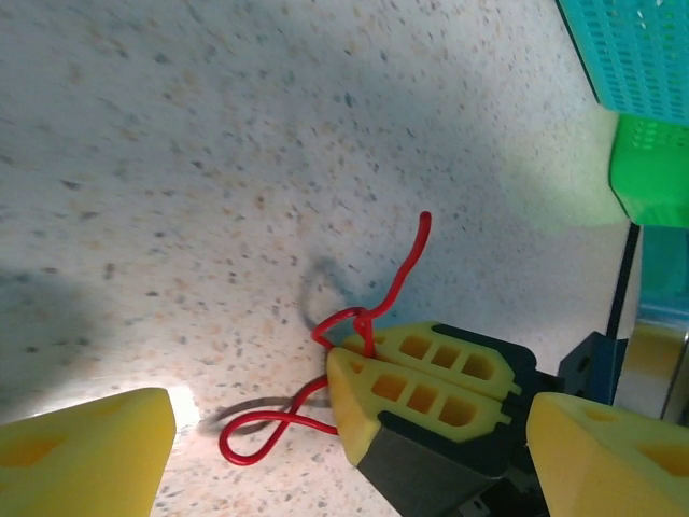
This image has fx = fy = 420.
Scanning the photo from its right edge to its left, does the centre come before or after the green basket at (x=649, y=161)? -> After
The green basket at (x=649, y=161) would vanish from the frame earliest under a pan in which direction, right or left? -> Left
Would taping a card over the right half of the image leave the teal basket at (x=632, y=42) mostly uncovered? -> No
